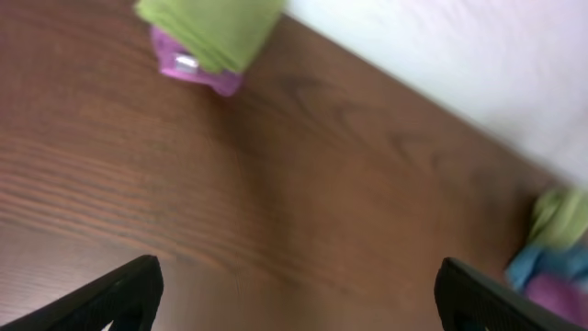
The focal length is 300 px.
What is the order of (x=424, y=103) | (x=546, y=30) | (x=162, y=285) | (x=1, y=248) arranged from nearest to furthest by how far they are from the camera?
(x=162, y=285), (x=1, y=248), (x=546, y=30), (x=424, y=103)

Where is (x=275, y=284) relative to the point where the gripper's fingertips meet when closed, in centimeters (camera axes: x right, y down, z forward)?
(-2.5, 11.6, 28.2)

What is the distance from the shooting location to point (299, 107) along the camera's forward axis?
1.389 feet

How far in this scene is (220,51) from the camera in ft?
1.03

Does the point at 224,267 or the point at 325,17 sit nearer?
the point at 224,267

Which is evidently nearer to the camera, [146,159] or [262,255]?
[146,159]

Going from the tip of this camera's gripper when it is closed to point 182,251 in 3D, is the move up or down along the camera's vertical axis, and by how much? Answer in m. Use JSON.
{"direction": "down", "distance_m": 0.063}

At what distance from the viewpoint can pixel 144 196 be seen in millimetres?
326

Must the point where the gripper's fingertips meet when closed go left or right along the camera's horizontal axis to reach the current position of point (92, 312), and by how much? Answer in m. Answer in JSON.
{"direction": "left", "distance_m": 0.044}

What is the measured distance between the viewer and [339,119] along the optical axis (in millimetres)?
450

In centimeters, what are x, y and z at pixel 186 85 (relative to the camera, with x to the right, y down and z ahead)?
(-13.2, -9.7, 36.0)

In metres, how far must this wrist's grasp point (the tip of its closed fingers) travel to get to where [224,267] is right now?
0.28

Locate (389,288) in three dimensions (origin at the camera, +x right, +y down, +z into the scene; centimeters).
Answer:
(14.2, 18.6, 45.2)

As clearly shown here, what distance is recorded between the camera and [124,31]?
0.34 meters

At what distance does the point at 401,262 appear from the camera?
0.47 metres

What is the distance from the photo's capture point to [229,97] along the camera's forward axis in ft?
1.25

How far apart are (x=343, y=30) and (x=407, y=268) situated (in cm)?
38.6

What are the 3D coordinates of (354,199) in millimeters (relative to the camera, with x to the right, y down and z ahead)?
(87, 49, 444)

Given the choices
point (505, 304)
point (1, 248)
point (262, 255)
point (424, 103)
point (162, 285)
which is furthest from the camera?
point (424, 103)

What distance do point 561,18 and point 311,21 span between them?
1.109ft

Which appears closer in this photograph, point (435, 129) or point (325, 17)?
point (325, 17)

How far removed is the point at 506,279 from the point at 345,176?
415 mm

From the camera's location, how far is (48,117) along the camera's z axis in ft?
0.98

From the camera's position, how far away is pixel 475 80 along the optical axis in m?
0.51

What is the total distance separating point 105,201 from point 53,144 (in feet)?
0.24

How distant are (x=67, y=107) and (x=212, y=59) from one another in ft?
0.52

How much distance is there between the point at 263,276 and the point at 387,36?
393 millimetres
